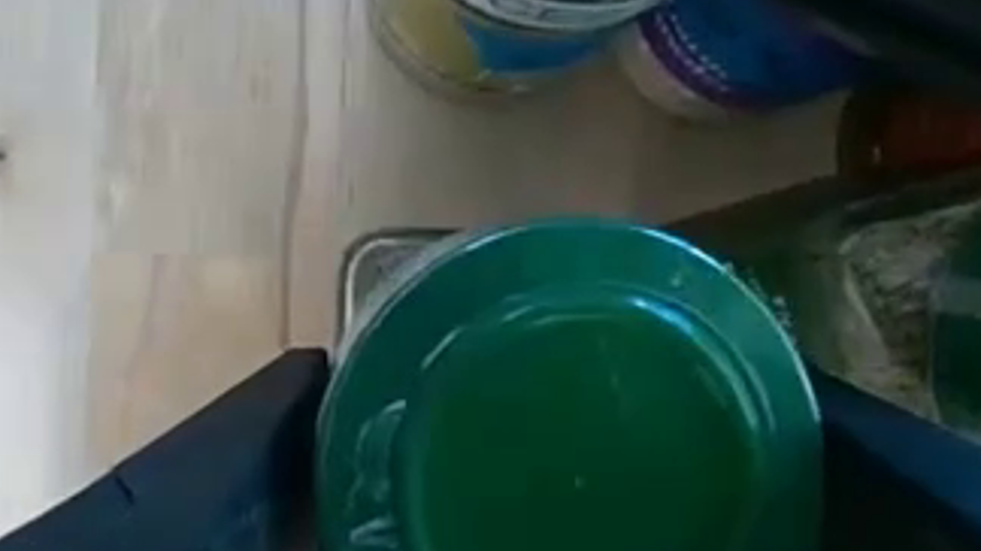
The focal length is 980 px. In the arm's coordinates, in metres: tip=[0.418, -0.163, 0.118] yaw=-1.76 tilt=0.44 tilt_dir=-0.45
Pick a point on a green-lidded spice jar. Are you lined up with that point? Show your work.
Green-lidded spice jar: at (570, 467)
Spot straight below the gripper: (537, 385)
Gap right in the picture ≈ -0.003 m
Gap up in the picture ≈ -0.004 m
Picture right, in the arm's axes = (cos(yaw), sin(yaw)) = (cos(-1.76), sin(-1.76)) = (-0.188, -0.982)
Picture up, in the arm's axes = (-sin(yaw), cos(yaw)) = (0.982, -0.188)
Move = gap right · picture right + gap up · picture up = -0.003 · (-0.188, -0.982) + (-0.004) · (0.982, -0.188) = (-0.003, 0.004) m
Goal = tip + move = (0.418, -0.163) + (-0.003, 0.004) = (0.415, -0.159) m
Length of the move = √((-0.003)² + 0.004²) = 0.005 m
Lined up (within 0.02 m)? 0.005 < 0.02, so yes
